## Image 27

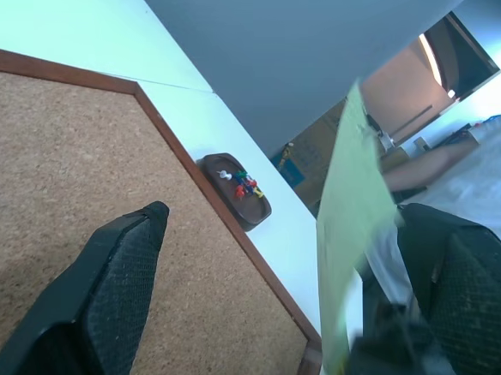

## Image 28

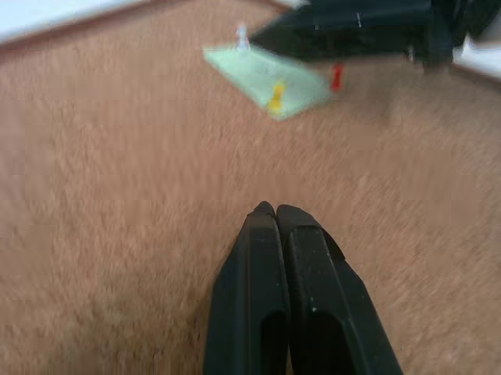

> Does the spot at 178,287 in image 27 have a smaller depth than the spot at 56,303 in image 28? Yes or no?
No.
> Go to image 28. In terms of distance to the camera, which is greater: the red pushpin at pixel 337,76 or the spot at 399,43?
The red pushpin at pixel 337,76.
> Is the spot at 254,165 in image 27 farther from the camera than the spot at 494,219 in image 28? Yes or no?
Yes.
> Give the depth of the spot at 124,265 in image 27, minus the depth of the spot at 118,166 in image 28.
-5.0 cm.
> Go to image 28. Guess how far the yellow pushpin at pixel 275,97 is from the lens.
16.6 cm.
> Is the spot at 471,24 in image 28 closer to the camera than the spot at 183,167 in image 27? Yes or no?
Yes.
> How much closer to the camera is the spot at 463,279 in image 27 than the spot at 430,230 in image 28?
4.9 cm.
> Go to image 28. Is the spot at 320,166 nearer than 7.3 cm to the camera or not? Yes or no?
No.
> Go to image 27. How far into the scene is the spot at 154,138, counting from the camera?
28.2 cm.
